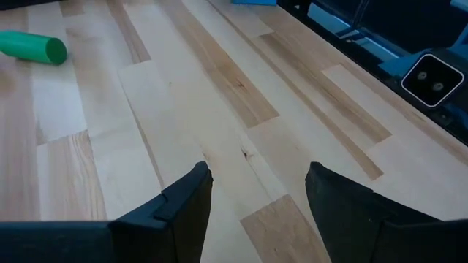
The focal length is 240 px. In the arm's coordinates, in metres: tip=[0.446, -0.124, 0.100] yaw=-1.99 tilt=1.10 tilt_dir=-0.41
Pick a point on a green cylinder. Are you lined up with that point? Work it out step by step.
Green cylinder: pixel (41, 48)
Going straight down, the gripper lands at: (253, 239)
Offset right in the picture ≈ -0.229 m
Offset up in the picture ≈ 0.187 m
Picture right, in the arm's axes = (cos(yaw), sin(yaw)) = (cos(-1.99), sin(-1.99)) = (-0.407, -0.913)
Picture up, in the arm's axes = (-sin(yaw), cos(yaw)) = (0.913, -0.407)
Move = offset right · picture right + offset up · picture up = -0.229 · (-0.407, -0.913) + 0.187 · (0.913, -0.407) = (0.264, 0.133) m
Goal = tip + move = (0.446, -0.124) + (0.264, 0.133) = (0.710, 0.009) m
Distance to move = √(0.264² + 0.133²) = 0.296 m
Lined up (within 0.02 m)? 0.296 ≥ 0.02, so no
